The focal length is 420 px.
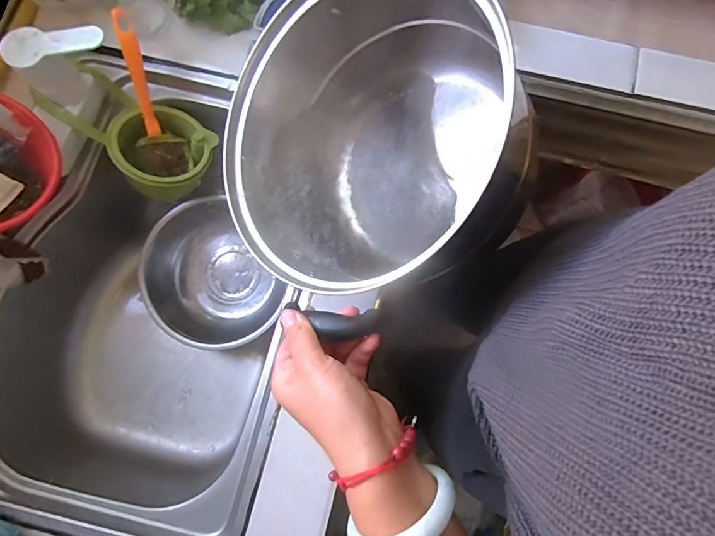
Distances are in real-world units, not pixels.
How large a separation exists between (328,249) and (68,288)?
500mm

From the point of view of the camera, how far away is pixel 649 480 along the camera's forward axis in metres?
0.165

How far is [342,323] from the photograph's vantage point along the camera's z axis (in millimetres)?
301

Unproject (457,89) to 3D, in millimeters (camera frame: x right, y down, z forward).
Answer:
(109, -194, 452)

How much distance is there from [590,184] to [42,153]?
1181mm

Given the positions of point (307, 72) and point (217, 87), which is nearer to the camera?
point (307, 72)

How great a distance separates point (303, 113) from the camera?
0.450 metres

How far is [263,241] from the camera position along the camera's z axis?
389mm

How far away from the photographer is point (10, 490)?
488 millimetres

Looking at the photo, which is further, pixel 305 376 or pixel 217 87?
pixel 217 87

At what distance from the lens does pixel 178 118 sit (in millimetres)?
605

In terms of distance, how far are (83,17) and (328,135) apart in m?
0.409

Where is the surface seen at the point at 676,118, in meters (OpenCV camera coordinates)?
(0.438, -0.205, 0.565)

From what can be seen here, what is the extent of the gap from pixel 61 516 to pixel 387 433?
446mm

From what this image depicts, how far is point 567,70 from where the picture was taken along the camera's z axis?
563mm

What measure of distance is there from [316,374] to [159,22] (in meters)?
0.561

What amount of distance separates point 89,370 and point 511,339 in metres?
0.651

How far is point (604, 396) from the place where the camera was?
204mm

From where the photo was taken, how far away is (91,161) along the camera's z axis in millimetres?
597

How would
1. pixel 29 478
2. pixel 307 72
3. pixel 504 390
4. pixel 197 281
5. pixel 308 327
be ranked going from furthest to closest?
pixel 197 281 → pixel 29 478 → pixel 307 72 → pixel 308 327 → pixel 504 390

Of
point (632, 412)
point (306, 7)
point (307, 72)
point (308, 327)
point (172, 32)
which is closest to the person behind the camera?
point (632, 412)

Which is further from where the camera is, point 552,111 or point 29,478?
point 552,111

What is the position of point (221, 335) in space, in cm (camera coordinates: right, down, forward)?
(-21.0, 10.5, 65.5)
